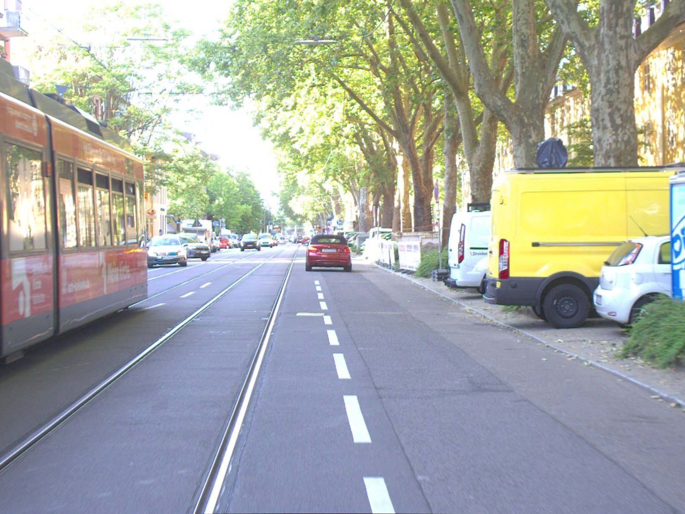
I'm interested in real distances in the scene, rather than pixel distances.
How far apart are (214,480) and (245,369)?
7.36 m

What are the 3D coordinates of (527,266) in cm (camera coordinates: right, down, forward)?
(291, 15, 2318)

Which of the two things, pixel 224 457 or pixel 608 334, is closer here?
pixel 224 457

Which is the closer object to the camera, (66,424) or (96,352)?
(66,424)

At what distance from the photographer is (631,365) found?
665 inches

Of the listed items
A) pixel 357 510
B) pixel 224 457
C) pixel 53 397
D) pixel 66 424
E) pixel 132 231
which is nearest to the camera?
pixel 357 510

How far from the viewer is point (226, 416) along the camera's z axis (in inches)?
487

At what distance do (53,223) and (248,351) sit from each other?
10.9 feet

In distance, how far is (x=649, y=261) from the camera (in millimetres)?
20738

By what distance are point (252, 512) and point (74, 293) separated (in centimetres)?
1058

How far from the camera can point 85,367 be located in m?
16.8

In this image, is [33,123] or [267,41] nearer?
[33,123]

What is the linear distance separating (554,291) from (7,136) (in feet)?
36.0

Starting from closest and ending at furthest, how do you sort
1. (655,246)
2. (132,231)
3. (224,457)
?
(224,457) < (655,246) < (132,231)

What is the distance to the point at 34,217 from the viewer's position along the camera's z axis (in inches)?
614

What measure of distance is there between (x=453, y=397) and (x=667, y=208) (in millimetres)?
10348

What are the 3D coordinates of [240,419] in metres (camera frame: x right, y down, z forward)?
(-0.84, 1.33, 12.09)

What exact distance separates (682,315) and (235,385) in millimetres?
5465

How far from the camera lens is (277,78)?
221ft

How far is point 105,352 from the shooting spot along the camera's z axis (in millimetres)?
18796

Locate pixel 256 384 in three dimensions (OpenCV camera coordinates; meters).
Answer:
(-0.87, 1.28, 14.93)

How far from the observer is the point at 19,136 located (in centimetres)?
1511

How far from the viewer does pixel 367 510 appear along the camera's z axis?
827cm
